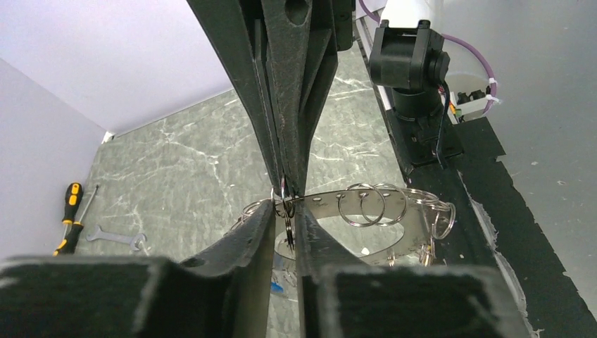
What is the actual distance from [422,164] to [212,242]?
0.34 metres

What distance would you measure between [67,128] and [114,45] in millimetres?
256

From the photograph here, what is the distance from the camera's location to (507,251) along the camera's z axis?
0.33 meters

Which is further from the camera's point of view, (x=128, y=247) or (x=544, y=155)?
(x=128, y=247)

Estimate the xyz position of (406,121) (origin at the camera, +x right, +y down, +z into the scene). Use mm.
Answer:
(162, -74, 453)

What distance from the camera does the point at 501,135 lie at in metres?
0.40

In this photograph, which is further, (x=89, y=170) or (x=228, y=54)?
(x=89, y=170)

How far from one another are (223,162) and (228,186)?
0.195ft

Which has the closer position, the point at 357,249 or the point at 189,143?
the point at 357,249

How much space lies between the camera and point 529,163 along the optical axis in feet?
1.21

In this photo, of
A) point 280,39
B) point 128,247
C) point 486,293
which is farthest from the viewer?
point 128,247

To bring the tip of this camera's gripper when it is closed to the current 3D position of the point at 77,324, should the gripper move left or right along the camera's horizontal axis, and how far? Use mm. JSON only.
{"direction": "left", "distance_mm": 16}

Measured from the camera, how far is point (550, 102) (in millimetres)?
395

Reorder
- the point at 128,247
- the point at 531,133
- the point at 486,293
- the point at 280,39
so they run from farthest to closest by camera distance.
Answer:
the point at 128,247 → the point at 531,133 → the point at 280,39 → the point at 486,293

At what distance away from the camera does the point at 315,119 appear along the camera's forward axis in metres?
0.15

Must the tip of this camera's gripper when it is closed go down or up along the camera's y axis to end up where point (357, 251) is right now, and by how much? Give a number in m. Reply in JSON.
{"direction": "down", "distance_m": 0.088}

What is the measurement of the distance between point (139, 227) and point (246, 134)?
0.890 ft

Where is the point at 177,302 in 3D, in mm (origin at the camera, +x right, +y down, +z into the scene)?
(-15, 17, 39)

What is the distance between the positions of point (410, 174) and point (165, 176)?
47.8 centimetres

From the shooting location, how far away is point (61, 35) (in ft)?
2.01

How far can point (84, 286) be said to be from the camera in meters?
0.03

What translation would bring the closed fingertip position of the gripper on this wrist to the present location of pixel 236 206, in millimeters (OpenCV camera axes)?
(-97, 43, 363)

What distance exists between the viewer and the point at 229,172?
1.841 feet

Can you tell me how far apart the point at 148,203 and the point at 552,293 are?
0.63m

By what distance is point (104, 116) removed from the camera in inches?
31.27

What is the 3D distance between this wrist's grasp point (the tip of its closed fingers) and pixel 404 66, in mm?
278

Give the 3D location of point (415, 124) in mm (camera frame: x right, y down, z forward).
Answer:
(174, -68, 446)
